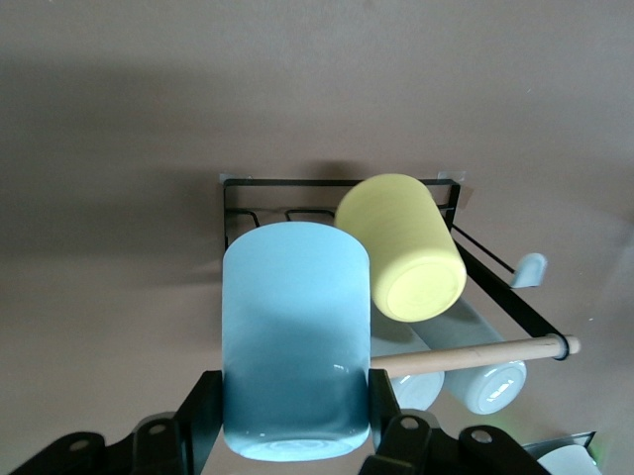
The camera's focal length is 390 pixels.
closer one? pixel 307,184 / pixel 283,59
pixel 283,59
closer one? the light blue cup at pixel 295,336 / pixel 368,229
light blue cup at pixel 295,336
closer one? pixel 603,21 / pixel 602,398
pixel 603,21
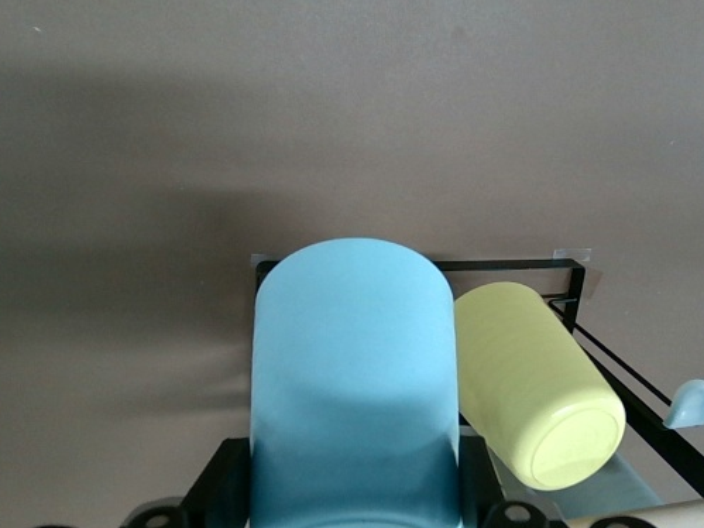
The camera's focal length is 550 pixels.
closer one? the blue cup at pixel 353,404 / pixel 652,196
blue cup at pixel 353,404
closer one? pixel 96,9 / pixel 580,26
pixel 96,9
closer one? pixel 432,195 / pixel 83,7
pixel 83,7
